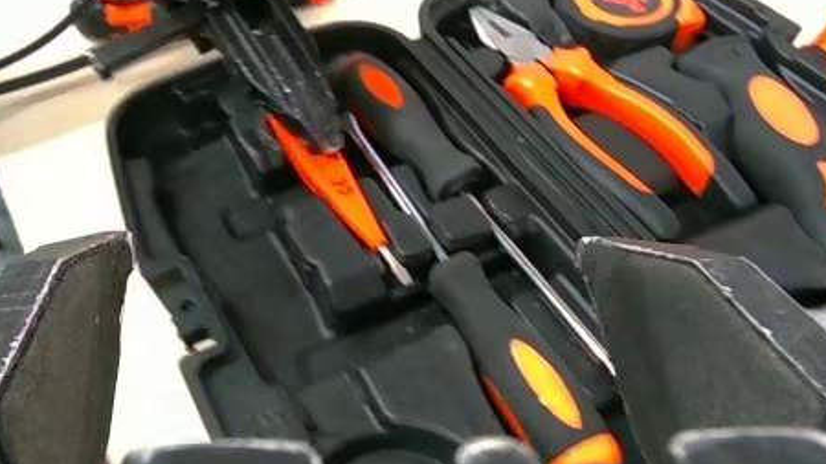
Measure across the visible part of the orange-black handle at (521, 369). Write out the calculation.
Real size ≈ 2.3 cm
Edges: (488, 394), (549, 350)
Size in the image = √((549 - 488)² + (394 - 350)²) = 75 px
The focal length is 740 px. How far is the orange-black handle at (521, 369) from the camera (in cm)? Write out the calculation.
Depth = focal length × real size / size in the image = 740 × 2.3 / 75 = 22.7 cm
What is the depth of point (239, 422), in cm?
21.8
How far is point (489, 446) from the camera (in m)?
0.056
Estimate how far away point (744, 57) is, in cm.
30.4
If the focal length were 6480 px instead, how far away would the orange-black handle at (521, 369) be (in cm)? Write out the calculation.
Depth = focal length × real size / size in the image = 6480 × 2.3 / 75 = 198.7 cm
